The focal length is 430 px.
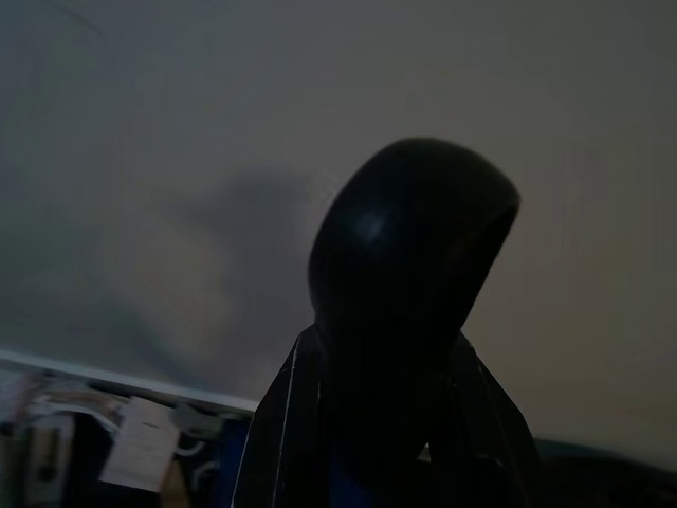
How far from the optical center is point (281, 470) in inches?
2.45

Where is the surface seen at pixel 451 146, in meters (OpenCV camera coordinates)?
(0.017, -0.016, 0.067)

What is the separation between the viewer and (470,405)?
70mm

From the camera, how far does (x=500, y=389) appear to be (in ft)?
0.25

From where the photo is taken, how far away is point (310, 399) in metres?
0.07

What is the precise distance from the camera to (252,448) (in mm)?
66

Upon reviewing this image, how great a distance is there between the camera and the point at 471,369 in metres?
0.08

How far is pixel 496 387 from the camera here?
7.5 cm

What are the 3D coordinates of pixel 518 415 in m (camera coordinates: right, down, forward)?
(0.030, 0.028, 0.071)

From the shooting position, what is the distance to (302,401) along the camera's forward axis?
0.07 meters

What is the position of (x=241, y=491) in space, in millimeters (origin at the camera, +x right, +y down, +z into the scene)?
(-14, 35, 62)

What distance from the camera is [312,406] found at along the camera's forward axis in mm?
70
